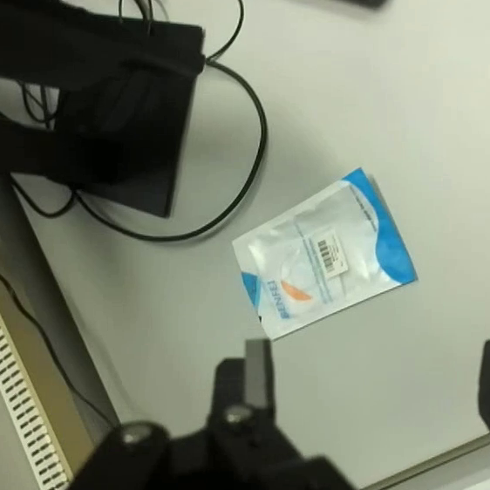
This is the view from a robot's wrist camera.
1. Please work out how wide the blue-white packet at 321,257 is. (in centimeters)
13.8
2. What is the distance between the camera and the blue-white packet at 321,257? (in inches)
29.8
